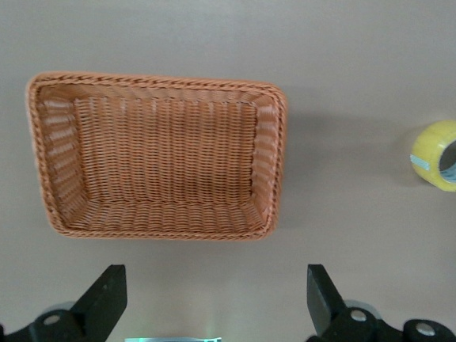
Query: Should someone behind the camera, looking the same way, grab the tape with their left or right hand if they want to reach across their body?
Result: Left.
Query: To centre the tape in view, should the wrist camera pan left or right?
Result: Right.
